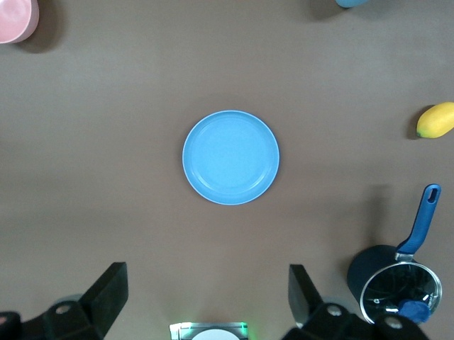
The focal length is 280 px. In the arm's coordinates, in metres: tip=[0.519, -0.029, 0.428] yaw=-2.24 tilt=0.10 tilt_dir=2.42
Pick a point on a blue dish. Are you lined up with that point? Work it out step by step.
Blue dish: pixel (230, 157)
Where the gripper would land: (222, 156)
Gap right in the picture ≈ 0.017 m
Gap up in the picture ≈ -0.003 m
Picture right, in the arm's axes = (cos(yaw), sin(yaw)) = (cos(-2.24), sin(-2.24)) = (-0.620, -0.784)
Picture up, in the arm's axes = (-sin(yaw), cos(yaw)) = (0.784, -0.620)
Move = gap right × picture right + gap up × picture up = 0.017 × (-0.620, -0.784) + (-0.003) × (0.784, -0.620) = (-0.013, -0.011) m
New position = tip + move = (0.519, -0.029) + (-0.013, -0.011) = (0.506, -0.040) m
Distance to move = √((-0.013)² + (-0.011)²) = 0.017 m
Lined up (within 0.02 m)? 0.017 < 0.02, so yes
